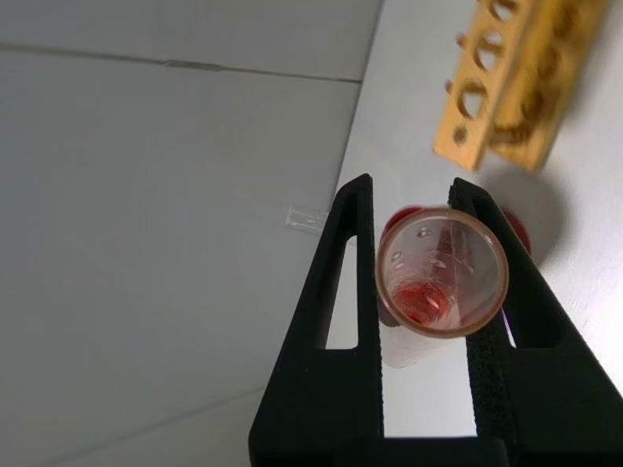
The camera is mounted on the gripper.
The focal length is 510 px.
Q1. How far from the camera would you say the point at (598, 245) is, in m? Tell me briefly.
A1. The distance from the camera to the point at (598, 245) is 0.326 metres.

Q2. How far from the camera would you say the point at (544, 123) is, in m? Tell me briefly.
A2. The distance from the camera to the point at (544, 123) is 0.333 metres.

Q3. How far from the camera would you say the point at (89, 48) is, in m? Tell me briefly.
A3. The distance from the camera to the point at (89, 48) is 0.371 metres.

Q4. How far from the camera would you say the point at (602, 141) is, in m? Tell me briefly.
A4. The distance from the camera to the point at (602, 141) is 0.315 metres.

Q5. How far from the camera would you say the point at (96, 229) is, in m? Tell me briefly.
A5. The distance from the camera to the point at (96, 229) is 0.447 metres.

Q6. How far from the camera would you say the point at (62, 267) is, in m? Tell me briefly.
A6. The distance from the camera to the point at (62, 267) is 0.449 metres.

